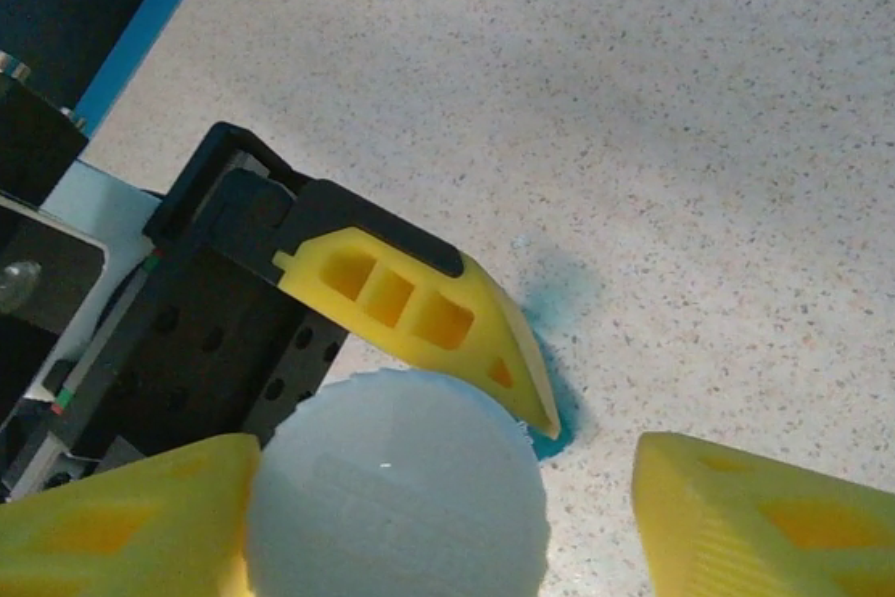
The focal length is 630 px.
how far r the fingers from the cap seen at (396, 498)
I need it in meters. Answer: 0.014
